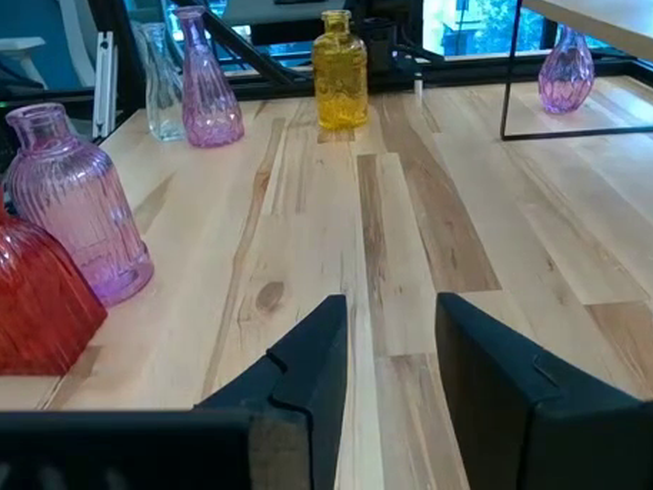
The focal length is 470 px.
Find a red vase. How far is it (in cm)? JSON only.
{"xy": [20, 299], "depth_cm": 24.7}
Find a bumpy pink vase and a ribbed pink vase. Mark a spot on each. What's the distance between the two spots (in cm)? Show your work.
Bumpy pink vase: at (566, 70), depth ~ 53.6 cm
Ribbed pink vase: at (62, 180), depth ~ 27.3 cm
Difference in the image plane ~ 45.0 cm
Depth difference = 53.6 - 27.3 = 26.3 cm
Distance = sqrt(difference in the image plane**2 + depth difference**2) = sqrt(45.0**2 + 26.3**2) = 52.1 cm
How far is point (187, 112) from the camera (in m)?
0.529
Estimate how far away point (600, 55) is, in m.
0.699
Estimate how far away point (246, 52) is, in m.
0.658
